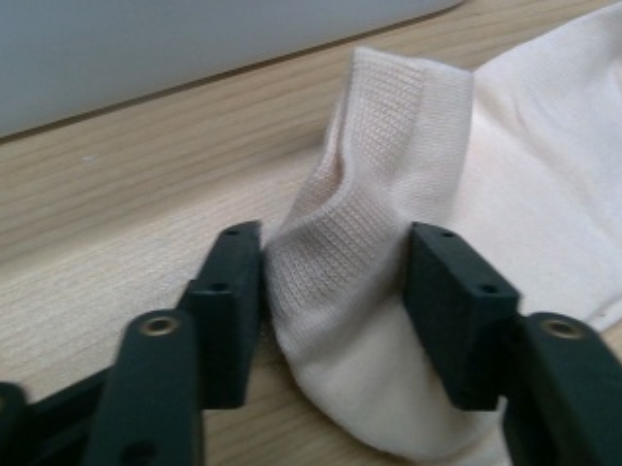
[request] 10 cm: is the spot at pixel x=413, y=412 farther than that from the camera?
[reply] No.
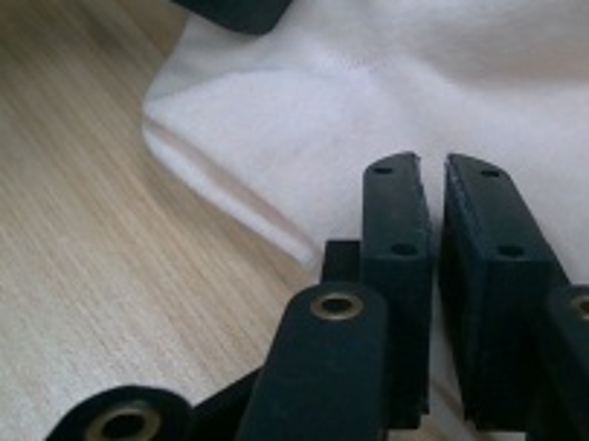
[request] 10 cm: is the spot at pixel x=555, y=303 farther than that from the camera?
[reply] No.
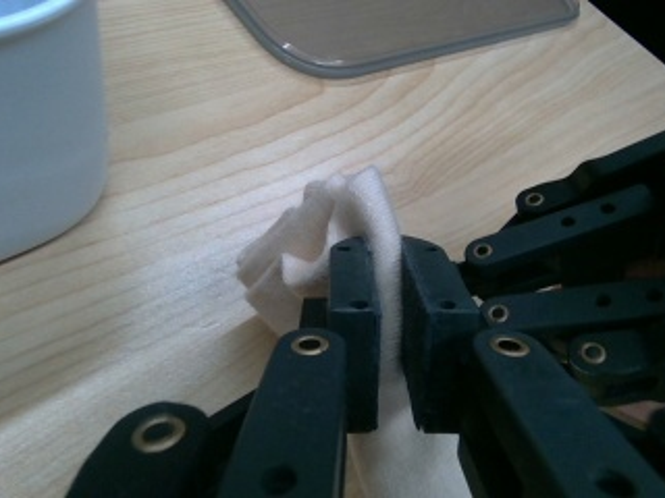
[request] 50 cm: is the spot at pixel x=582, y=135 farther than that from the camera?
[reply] No.
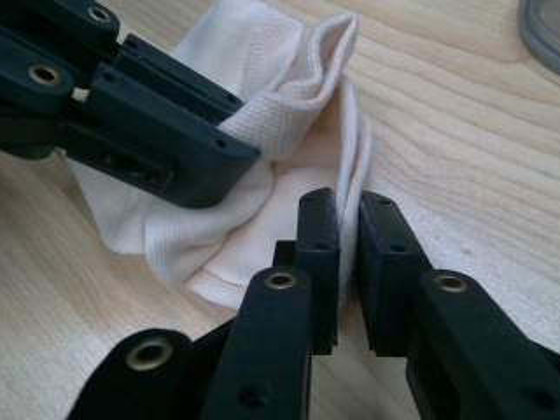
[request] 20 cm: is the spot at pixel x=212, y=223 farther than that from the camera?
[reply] No.
